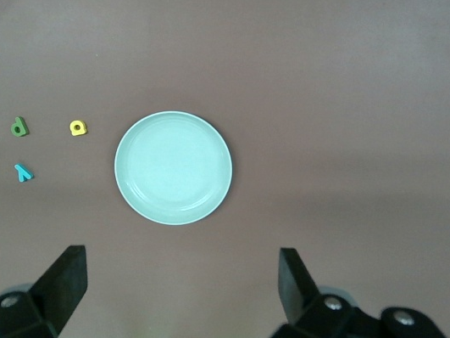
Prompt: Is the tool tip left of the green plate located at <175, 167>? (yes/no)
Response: no

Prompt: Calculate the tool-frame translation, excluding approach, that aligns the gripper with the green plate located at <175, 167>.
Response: left by 0.041 meters, down by 0.043 meters

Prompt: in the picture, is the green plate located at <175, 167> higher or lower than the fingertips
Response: higher

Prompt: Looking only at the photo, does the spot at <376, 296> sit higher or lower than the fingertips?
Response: lower

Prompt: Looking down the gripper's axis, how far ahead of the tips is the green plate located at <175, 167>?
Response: roughly 0.407 meters

